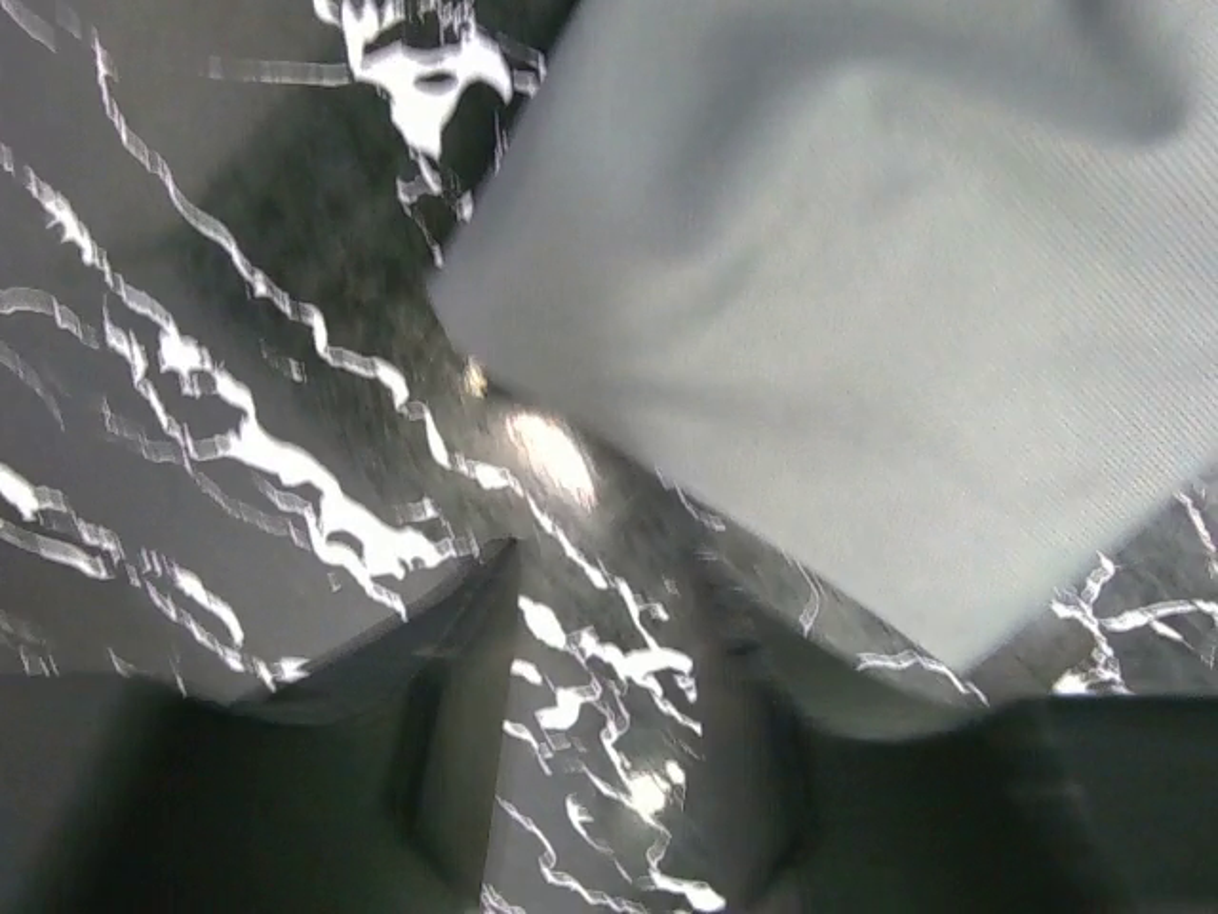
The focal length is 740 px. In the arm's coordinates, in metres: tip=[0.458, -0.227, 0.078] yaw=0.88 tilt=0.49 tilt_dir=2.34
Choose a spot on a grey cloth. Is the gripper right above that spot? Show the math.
Grey cloth: pixel (864, 261)
Where the gripper would land: (591, 454)
Gap right in the picture: about 0.052 m
Gap up in the picture: about 0.057 m
Picture right, in the arm's axes = (cos(yaw), sin(yaw)) = (cos(0.88), sin(0.88)) = (0.637, 0.771)
Picture up, in the arm's axes = (-sin(yaw), cos(yaw)) = (-0.771, 0.637)
Move = gap right * picture right + gap up * picture up = 0.052 * (0.637, 0.771) + 0.057 * (-0.771, 0.637) = (-0.011, 0.076) m
Goal = tip + move = (0.458, -0.227) + (-0.011, 0.076) = (0.447, -0.151) m
Length of the move = sqrt((-0.011)^2 + 0.076^2) = 0.077 m
Lined up (within 0.02 m)? 0.077 >= 0.02, so no
